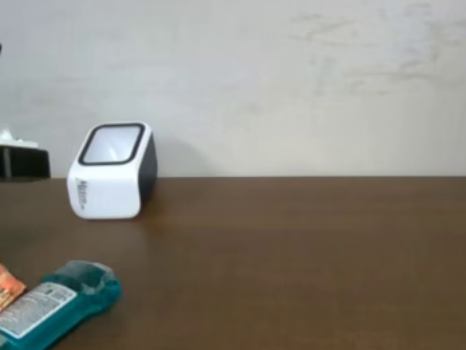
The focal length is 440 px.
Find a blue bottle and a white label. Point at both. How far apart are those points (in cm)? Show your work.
Blue bottle: at (75, 293), depth ≈ 35.6 cm
White label: at (42, 302), depth ≈ 34.4 cm
Difference across the image ≈ 2.3 cm
Depth difference = 35.6 - 34.4 = 1.2 cm
Straight-line distance = √(difference across the image² + depth difference²) = √(2.3² + 1.2²) = 2.6 cm
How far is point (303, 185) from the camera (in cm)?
59.9
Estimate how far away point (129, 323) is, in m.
0.373
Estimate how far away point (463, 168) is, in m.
0.593
